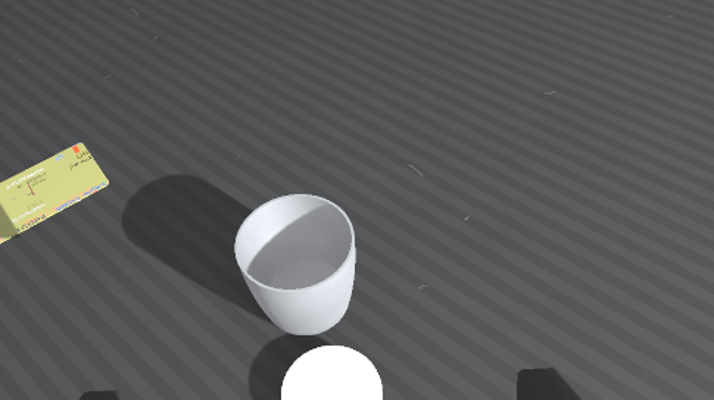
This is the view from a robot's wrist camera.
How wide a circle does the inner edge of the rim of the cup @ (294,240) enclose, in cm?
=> 6 centimetres
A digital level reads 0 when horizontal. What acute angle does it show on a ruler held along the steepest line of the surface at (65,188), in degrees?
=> 0 degrees
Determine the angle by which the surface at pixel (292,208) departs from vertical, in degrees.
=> 2 degrees
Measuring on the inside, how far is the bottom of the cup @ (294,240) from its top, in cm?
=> 5 centimetres
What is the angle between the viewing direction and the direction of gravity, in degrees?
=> 40 degrees
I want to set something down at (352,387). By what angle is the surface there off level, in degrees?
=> 0 degrees
